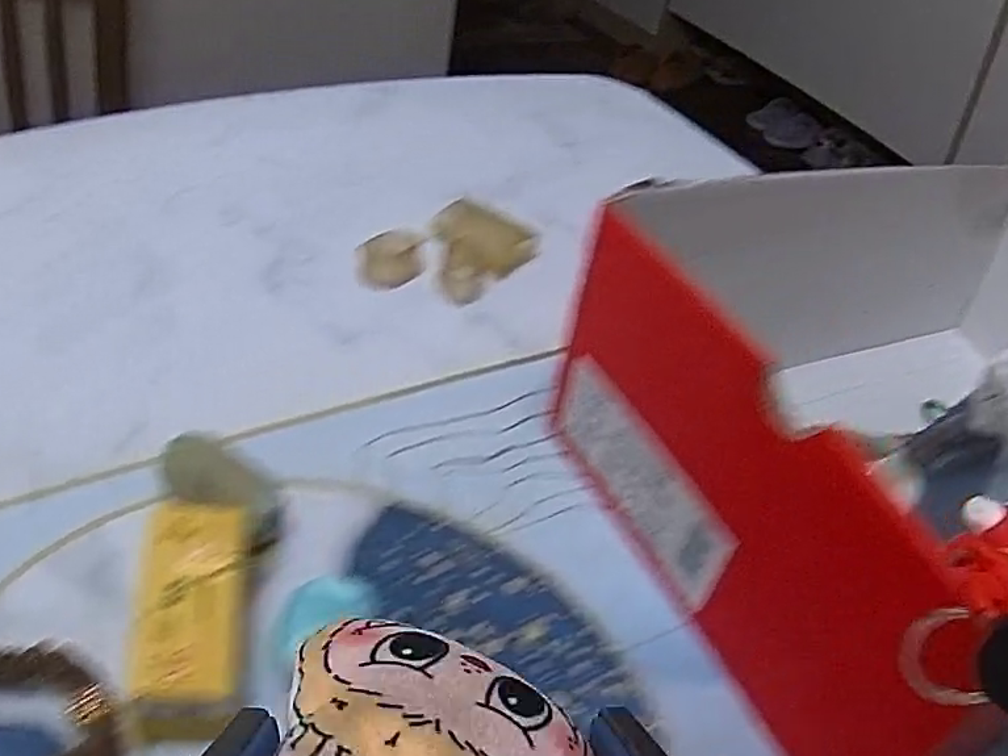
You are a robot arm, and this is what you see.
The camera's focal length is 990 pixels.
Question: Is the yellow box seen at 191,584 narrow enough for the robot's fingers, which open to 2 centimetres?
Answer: no

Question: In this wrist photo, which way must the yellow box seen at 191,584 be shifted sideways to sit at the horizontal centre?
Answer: right

